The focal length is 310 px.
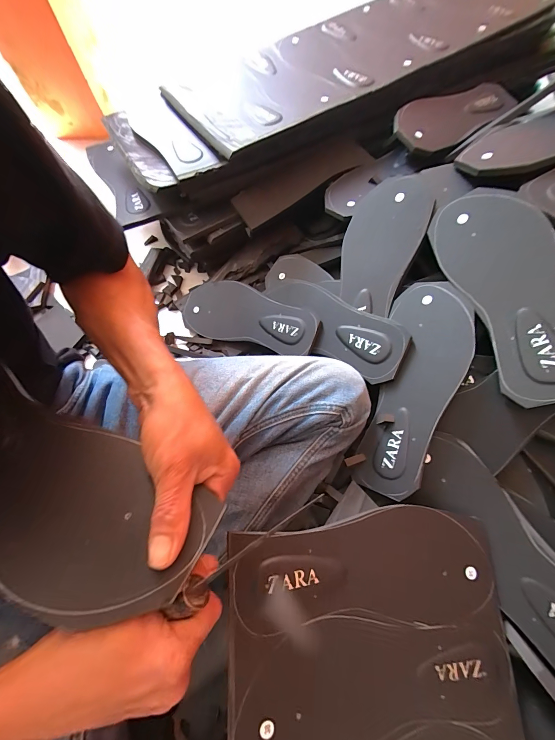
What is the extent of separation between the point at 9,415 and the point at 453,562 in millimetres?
410

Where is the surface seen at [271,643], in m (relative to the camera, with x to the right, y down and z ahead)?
(-0.005, 0.220, 0.252)

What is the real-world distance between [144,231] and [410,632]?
2.668 feet

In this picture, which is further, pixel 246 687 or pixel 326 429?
pixel 326 429

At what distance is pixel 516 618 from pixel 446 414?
0.197m

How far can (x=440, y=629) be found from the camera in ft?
0.933

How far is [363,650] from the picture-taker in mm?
268

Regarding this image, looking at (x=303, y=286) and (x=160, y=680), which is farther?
(x=303, y=286)

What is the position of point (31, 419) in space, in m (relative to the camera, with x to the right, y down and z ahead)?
(-0.187, 0.038, 0.237)

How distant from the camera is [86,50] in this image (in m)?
0.701

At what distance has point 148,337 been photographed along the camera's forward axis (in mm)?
260

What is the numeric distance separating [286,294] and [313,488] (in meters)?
0.285

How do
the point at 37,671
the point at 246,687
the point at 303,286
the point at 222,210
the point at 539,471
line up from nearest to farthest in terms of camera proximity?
the point at 37,671
the point at 246,687
the point at 539,471
the point at 303,286
the point at 222,210

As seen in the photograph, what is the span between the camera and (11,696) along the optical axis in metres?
0.160

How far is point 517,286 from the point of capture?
330 mm

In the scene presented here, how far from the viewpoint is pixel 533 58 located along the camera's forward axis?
0.563 meters

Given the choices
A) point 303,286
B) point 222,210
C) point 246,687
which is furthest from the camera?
point 222,210

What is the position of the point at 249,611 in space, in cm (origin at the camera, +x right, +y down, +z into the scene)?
(-2.3, 19.5, 25.3)

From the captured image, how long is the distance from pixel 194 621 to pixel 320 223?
21.73 inches

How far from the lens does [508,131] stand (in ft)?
1.344

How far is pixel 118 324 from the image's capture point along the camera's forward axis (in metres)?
0.265

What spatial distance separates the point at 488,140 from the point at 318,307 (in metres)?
0.304

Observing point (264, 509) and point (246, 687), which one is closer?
point (246, 687)
